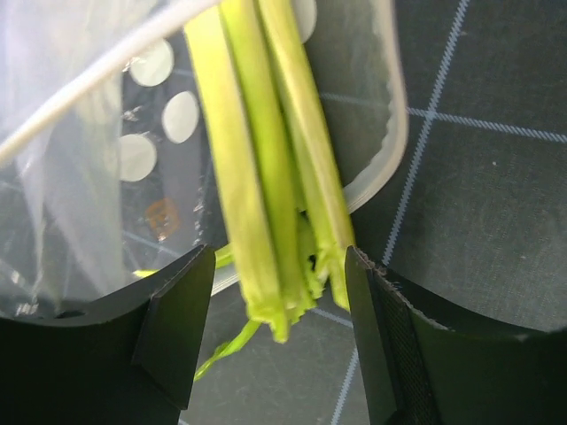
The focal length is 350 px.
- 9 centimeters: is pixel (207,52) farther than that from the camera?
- yes
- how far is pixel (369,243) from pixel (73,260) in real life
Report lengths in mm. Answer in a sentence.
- The real-world distance between pixel (73,260) and pixel (369,243) is approximately 211 millimeters.
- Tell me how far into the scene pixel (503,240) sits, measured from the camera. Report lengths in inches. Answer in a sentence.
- Pixel (503,240) appears at a camera distance of 5.8 inches.
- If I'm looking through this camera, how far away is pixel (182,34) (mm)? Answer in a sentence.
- From the viewpoint of this photo, pixel (182,34) is 201 millimeters away.
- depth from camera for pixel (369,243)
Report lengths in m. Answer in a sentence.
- From the lens, pixel (369,243) is about 0.170 meters away.
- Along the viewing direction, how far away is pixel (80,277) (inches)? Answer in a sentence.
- Seen from the camera, pixel (80,277) lies at a depth of 9.8 inches.
